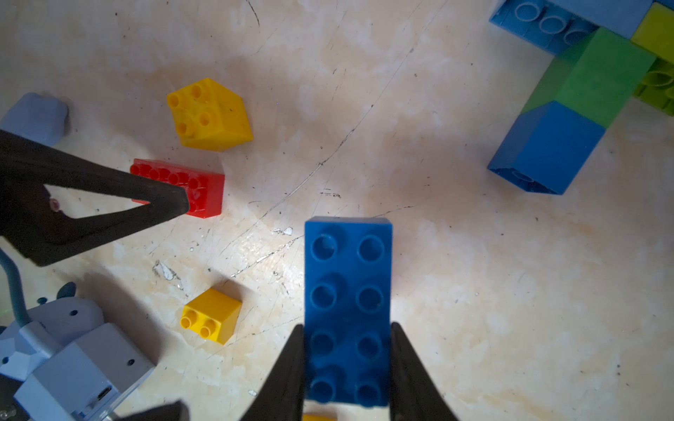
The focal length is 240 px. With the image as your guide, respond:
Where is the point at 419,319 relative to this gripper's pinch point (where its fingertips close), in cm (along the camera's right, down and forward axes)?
(6.1, 3.0, 8.7)

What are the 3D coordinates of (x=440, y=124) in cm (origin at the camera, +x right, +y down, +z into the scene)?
(7.1, -5.4, 16.6)

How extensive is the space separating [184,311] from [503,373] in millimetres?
244

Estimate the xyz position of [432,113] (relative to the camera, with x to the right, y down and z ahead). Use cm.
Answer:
(6.5, -6.1, 16.6)

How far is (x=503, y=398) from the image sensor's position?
181 mm

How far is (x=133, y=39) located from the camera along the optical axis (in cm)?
18.8

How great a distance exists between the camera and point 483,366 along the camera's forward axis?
180mm

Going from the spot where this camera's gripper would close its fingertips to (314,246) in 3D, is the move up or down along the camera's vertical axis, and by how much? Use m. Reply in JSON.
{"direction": "up", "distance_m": 0.038}

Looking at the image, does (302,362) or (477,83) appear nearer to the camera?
(302,362)

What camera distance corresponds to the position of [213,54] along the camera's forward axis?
18.1cm

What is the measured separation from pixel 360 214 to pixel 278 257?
75 millimetres

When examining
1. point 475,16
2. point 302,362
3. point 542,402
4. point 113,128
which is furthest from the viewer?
point 113,128

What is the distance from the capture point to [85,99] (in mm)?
198

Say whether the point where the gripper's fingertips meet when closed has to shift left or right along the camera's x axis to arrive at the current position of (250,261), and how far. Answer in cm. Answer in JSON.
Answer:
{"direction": "left", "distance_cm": 7.4}

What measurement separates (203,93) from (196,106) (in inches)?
0.41

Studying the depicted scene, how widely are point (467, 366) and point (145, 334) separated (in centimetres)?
27.9

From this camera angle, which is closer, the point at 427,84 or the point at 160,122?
the point at 427,84

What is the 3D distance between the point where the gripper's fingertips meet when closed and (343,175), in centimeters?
11.0

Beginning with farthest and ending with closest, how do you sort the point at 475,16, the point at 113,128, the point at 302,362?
the point at 113,128
the point at 475,16
the point at 302,362

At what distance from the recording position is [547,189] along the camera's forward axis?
0.14 metres

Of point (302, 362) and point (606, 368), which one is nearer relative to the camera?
point (302, 362)

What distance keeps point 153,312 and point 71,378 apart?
0.184 feet

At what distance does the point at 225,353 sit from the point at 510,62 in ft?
1.00

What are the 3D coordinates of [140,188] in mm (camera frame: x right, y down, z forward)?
(-100, -8, 118)

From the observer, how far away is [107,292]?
0.711ft

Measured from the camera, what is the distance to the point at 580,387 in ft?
0.57

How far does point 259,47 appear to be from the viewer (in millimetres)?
176
